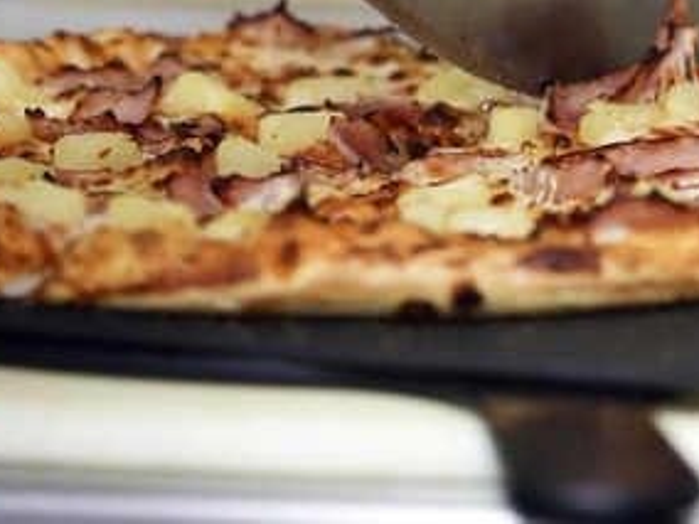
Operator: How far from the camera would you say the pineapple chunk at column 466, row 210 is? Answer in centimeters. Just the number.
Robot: 98.6
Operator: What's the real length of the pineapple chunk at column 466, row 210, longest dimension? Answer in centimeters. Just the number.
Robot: 3.6
